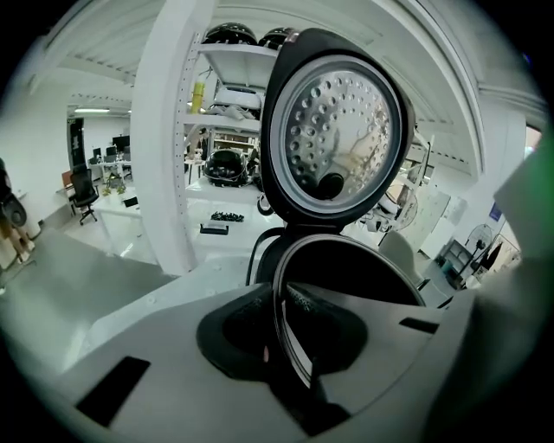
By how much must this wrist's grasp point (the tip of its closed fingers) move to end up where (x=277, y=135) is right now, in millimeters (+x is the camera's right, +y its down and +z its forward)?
(-7, -151, 22)

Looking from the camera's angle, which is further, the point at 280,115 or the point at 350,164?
the point at 350,164

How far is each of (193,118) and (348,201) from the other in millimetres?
805

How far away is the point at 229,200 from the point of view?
0.785 metres

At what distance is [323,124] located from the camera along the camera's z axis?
13.6 cm

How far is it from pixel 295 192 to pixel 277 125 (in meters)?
0.085

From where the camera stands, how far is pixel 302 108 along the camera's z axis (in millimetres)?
124

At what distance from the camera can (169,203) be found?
2.145 ft

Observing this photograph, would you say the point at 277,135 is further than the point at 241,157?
No

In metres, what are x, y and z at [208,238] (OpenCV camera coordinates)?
(-0.515, 0.126, 0.917)

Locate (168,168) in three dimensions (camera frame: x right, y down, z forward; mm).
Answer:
(-604, -299, 579)

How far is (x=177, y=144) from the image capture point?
21.83 inches

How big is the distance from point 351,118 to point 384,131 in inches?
2.61

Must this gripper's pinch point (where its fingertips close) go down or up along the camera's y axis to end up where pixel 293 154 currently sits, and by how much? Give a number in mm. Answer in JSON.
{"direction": "up", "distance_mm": 136}

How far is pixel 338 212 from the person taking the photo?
20.7 centimetres

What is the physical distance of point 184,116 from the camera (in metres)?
0.488

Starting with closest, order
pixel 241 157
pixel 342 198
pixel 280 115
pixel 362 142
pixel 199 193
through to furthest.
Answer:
pixel 280 115 < pixel 362 142 < pixel 342 198 < pixel 199 193 < pixel 241 157

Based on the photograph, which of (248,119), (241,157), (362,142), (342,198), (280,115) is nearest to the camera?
(280,115)

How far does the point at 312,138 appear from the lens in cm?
14.3

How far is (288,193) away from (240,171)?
33.96 inches

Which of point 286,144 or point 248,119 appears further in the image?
point 248,119

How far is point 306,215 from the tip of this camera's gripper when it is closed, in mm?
106

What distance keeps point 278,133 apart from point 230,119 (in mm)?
632

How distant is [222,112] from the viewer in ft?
1.731

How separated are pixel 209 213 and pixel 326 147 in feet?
4.261

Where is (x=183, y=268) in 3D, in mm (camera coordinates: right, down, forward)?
(-756, 385, 906)

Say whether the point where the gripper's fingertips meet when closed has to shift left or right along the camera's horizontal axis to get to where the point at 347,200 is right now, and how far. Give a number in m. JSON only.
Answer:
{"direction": "right", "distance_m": 0.116}
